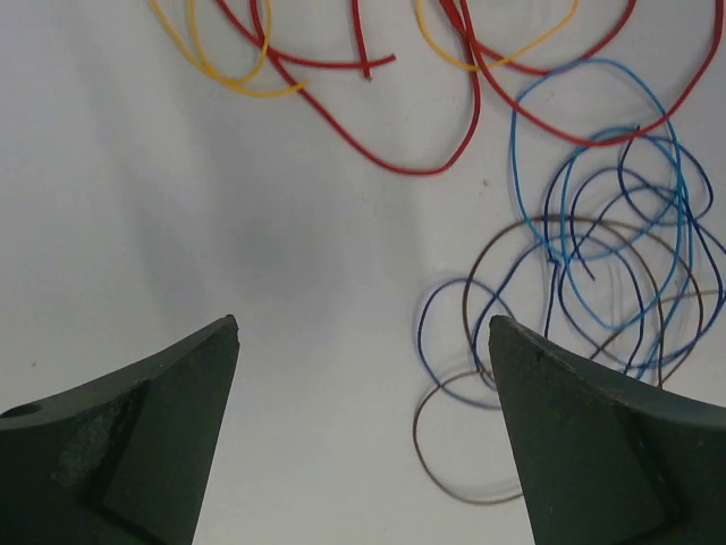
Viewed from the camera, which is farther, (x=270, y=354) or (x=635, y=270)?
(x=635, y=270)

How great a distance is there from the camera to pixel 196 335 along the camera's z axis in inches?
5.02

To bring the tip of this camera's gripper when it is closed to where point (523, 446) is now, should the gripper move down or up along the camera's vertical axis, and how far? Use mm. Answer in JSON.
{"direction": "down", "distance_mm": 28}

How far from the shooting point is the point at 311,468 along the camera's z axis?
255 mm

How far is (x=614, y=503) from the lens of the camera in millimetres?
76

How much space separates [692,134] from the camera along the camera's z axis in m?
0.266

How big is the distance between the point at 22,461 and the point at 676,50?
34.0 centimetres

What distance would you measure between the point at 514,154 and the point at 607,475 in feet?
0.668

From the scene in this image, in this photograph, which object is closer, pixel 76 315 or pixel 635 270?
pixel 76 315

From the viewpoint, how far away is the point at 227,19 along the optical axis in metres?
0.215

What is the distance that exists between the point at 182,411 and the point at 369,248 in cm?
15.2

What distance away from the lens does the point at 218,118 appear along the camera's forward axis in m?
0.220

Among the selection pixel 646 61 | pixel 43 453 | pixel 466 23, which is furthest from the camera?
pixel 646 61

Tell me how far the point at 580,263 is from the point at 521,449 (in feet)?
0.581

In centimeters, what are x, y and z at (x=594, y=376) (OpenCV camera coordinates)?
(4.9, 2.1, 9.4)

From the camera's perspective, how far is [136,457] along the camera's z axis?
8.5cm

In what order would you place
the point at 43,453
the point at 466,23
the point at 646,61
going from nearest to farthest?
the point at 43,453 → the point at 466,23 → the point at 646,61

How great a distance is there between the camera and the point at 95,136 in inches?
8.35

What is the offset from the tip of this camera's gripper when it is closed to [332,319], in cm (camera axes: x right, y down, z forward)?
(-1.7, 0.6, 9.5)

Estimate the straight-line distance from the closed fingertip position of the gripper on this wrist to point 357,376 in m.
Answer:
0.110

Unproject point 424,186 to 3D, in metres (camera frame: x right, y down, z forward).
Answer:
(0.032, -0.049, 0.243)

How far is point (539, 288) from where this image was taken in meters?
0.263

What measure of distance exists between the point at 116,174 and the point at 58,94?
0.141ft

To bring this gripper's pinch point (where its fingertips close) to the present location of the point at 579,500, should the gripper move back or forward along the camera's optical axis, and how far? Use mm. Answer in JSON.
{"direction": "back", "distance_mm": 61}

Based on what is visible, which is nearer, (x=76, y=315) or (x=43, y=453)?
(x=43, y=453)

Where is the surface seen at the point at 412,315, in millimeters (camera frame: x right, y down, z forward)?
(26, 22, 252)
